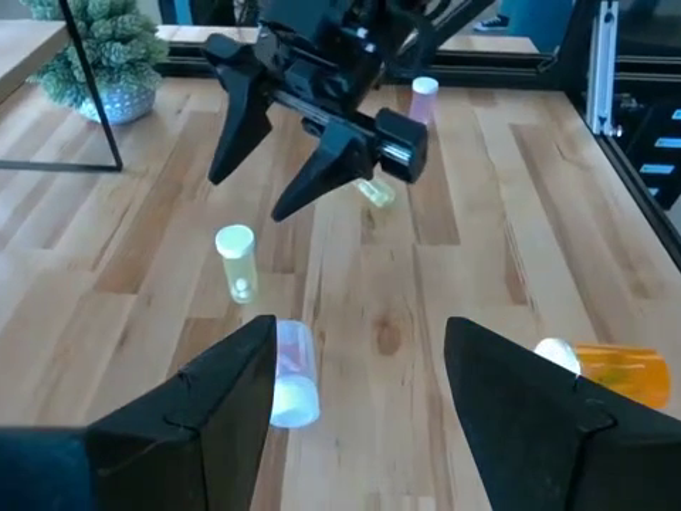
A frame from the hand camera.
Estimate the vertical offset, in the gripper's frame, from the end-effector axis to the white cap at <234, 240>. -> The up/down offset of the white cap at <234, 240> from the tool axis, in the gripper's own frame, is 4.1 cm down.
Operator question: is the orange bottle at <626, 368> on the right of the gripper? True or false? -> true
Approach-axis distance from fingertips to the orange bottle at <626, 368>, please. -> Around 14.5 cm forward.
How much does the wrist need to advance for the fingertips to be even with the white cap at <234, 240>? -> 20.9 cm or so.
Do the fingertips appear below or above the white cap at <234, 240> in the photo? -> In the photo, the fingertips are below the white cap at <234, 240>.
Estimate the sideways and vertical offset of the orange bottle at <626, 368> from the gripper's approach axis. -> Move the gripper 17.3 cm right and 10.4 cm down.
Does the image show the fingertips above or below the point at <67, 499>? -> The fingertips appear above the point at <67, 499> in the image.
